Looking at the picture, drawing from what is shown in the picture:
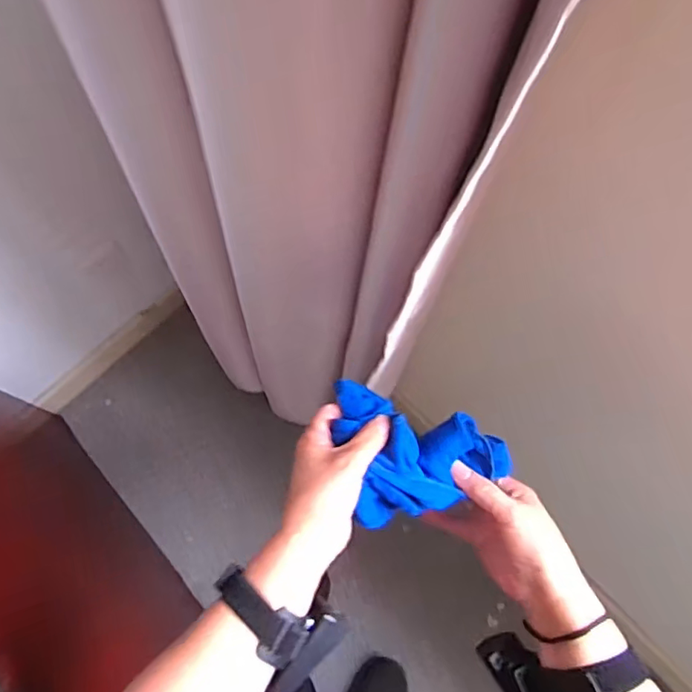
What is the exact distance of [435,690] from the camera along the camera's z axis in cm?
110.5

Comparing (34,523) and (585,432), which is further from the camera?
(34,523)

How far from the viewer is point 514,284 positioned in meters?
0.81

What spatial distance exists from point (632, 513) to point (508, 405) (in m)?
0.21

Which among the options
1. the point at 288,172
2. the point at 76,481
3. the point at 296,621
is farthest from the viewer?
the point at 76,481

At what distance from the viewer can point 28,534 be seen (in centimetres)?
97.4

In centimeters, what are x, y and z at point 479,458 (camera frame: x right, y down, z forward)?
(10.6, 9.3, 47.0)

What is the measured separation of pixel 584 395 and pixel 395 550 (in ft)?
1.83

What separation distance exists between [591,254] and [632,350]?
0.13 meters

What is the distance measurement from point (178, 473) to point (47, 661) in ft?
1.35

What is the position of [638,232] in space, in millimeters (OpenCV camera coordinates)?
(325, -129, 671)

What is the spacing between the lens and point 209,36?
289mm

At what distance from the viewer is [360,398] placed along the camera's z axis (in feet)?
1.51

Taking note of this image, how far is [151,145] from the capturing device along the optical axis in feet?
1.57

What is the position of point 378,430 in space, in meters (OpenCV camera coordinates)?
(0.022, 0.066, 0.430)

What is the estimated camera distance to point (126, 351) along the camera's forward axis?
3.927 feet

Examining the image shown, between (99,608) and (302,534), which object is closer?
(302,534)

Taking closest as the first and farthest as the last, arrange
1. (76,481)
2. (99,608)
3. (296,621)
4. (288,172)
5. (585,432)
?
(296,621) → (288,172) → (585,432) → (99,608) → (76,481)

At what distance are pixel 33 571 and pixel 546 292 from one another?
3.307ft

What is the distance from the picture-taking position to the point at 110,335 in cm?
113.8

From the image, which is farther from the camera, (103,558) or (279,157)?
(103,558)

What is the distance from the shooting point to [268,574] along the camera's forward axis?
0.36 metres

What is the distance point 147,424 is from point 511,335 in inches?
30.76
